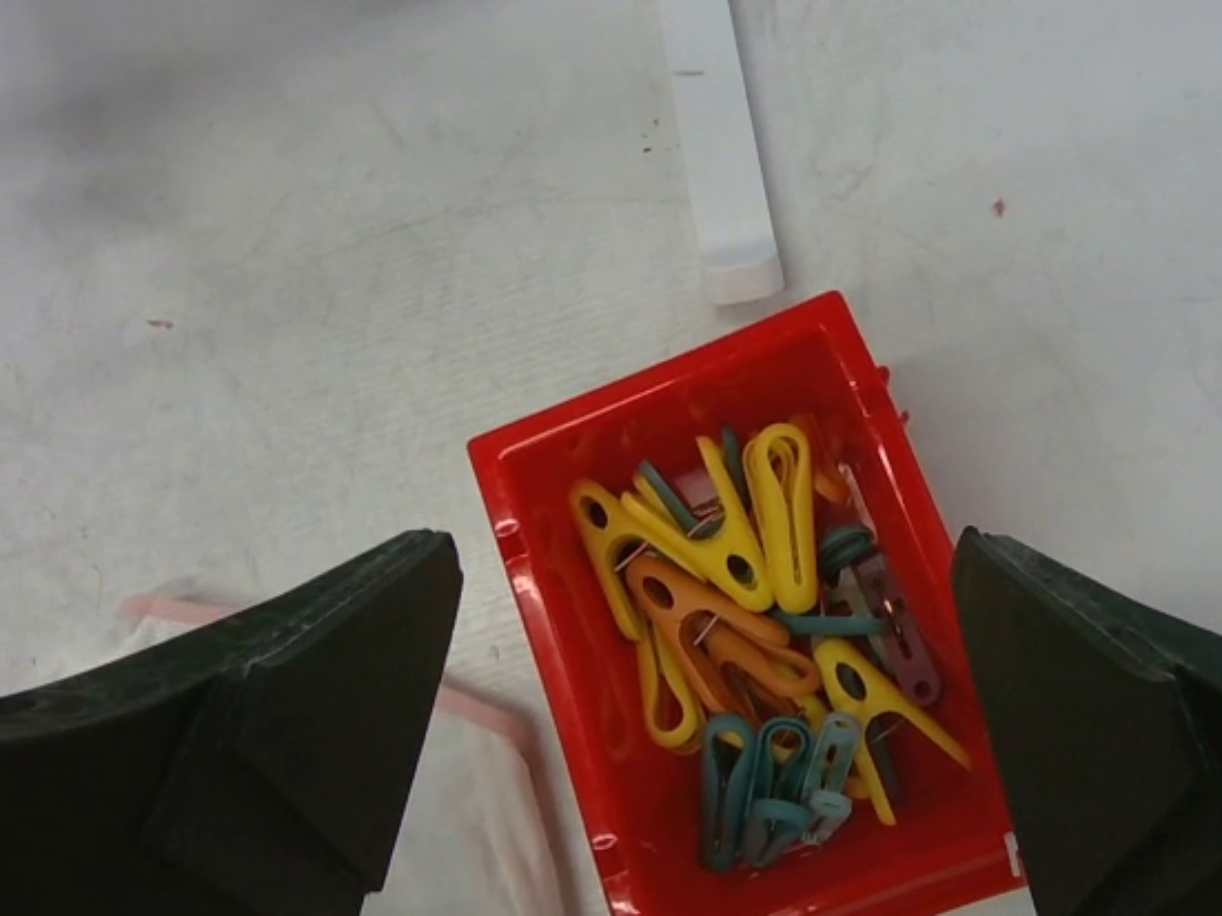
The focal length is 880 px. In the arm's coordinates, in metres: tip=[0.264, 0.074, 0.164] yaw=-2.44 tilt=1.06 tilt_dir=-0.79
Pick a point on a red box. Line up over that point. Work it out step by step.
Red box: pixel (879, 877)
Where the gripper would land: (749, 565)
Offset right in the picture ≈ 0.037 m
Offset up in the picture ≈ -0.089 m
Picture right, in the arm's axes = (cos(yaw), sin(yaw)) = (cos(-2.44), sin(-2.44)) = (-0.764, -0.645)
Picture up, in the arm's axes = (-sin(yaw), cos(yaw)) = (0.645, -0.764)
Move = offset right × picture right + offset up × picture up = 0.037 × (-0.764, -0.645) + (-0.089) × (0.645, -0.764) = (-0.086, 0.044) m
Target = tip + move = (0.264, 0.074) + (-0.086, 0.044) = (0.178, 0.118) m
Length of the move = √((-0.086)² + 0.044²) = 0.097 m
Already lined up (within 0.02 m)? 0.097 ≥ 0.02, so no
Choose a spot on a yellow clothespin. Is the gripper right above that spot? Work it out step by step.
Yellow clothespin: pixel (777, 455)
Where the gripper would land: (749, 565)
Offset right in the picture ≈ 0.009 m
Offset up in the picture ≈ 0.034 m
Picture right, in the arm's axes = (cos(yaw), sin(yaw)) = (cos(-2.44), sin(-2.44)) = (-0.764, -0.645)
Picture up, in the arm's axes = (-sin(yaw), cos(yaw)) = (0.645, -0.764)
Move = offset right × picture right + offset up × picture up = 0.009 × (-0.764, -0.645) + 0.034 × (0.645, -0.764) = (0.015, -0.032) m
Target = tip + move = (0.264, 0.074) + (0.015, -0.032) = (0.279, 0.042) m
Length of the move = √(0.015² + (-0.032)²) = 0.035 m
Lined up (within 0.02 m)? 0.035 ≥ 0.02, so no
